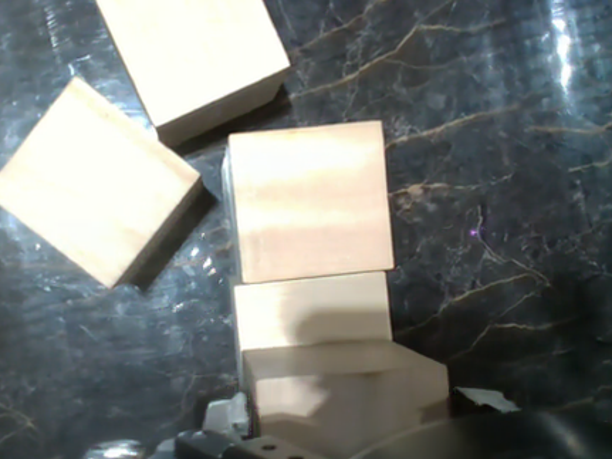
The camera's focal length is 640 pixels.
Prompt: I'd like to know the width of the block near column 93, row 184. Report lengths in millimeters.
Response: around 67 mm

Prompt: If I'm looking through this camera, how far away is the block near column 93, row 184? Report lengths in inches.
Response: around 10.3 in

